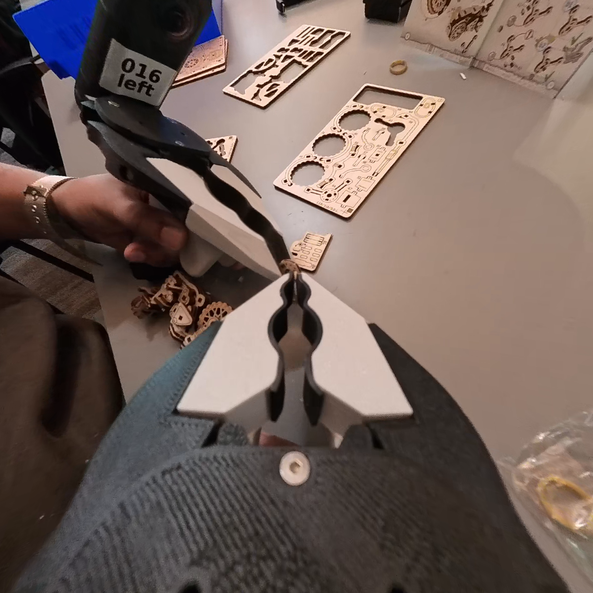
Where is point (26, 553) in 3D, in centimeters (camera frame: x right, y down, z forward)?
(-14.3, 13.7, 13.2)

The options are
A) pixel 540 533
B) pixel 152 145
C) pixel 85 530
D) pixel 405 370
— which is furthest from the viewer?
pixel 152 145

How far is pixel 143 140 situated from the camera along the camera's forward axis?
0.147 meters

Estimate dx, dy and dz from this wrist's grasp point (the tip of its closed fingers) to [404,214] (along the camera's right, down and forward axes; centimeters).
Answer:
(8.8, -5.3, 5.1)

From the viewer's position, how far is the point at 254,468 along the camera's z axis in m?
0.050

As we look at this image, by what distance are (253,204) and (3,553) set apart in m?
0.235

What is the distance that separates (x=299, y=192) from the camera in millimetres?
235

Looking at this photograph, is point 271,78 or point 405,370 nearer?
point 405,370

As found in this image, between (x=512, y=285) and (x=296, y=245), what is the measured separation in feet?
0.505

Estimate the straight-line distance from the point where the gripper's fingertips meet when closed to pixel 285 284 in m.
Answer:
0.035

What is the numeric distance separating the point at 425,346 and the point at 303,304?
9.0cm

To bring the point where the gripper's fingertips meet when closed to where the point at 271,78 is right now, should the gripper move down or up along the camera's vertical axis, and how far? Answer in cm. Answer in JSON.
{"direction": "up", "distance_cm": 27.4}

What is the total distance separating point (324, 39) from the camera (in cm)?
34.2

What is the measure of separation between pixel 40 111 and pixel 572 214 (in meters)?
1.341

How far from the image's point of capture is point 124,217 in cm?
16.7

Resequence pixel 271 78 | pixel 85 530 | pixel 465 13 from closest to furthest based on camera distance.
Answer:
pixel 85 530 < pixel 465 13 < pixel 271 78

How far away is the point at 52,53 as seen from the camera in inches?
15.36

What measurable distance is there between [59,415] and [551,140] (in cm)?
42.5

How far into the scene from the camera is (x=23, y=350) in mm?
186

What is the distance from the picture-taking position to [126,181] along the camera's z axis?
0.140m

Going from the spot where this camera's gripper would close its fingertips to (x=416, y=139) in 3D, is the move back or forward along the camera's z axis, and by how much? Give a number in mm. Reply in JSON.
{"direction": "forward", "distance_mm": 81}

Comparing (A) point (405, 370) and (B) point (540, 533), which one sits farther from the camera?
(B) point (540, 533)

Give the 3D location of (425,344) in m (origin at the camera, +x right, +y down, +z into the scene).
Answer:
(0.084, 0.031, 0.161)

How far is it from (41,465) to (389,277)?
0.255 m

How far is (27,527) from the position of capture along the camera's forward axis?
13.6 centimetres

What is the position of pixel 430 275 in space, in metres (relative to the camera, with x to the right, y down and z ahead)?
(0.096, -0.015, 0.178)
